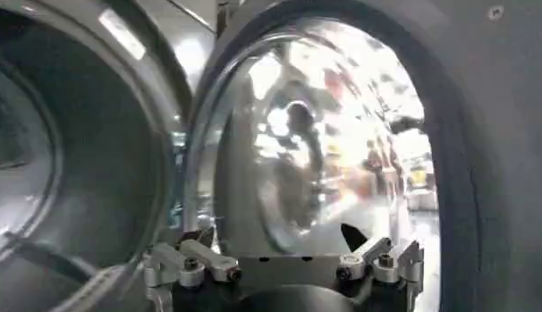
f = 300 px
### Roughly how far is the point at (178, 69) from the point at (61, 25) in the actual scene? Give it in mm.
177

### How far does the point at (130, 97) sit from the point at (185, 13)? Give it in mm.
189

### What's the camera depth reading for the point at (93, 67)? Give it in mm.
410

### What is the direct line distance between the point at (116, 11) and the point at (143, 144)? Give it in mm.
199

